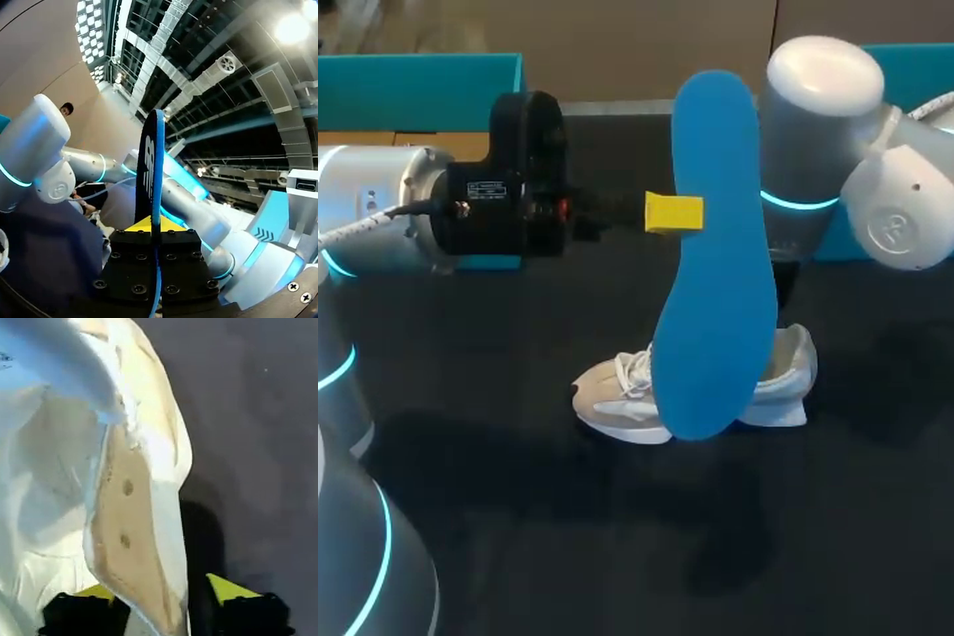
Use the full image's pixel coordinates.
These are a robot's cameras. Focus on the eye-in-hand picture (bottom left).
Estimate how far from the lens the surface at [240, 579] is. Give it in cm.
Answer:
The surface at [240, 579] lies at roughly 14.8 centimetres from the camera.
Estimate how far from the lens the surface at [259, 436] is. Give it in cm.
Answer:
The surface at [259, 436] lies at roughly 16.5 centimetres from the camera.
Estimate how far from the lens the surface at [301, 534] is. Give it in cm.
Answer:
The surface at [301, 534] lies at roughly 15.0 centimetres from the camera.
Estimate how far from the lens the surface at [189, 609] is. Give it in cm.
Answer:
The surface at [189, 609] lies at roughly 14.5 centimetres from the camera.
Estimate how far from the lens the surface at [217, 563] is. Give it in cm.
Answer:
The surface at [217, 563] lies at roughly 15.1 centimetres from the camera.
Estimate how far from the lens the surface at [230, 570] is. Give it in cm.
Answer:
The surface at [230, 570] lies at roughly 15.0 centimetres from the camera.
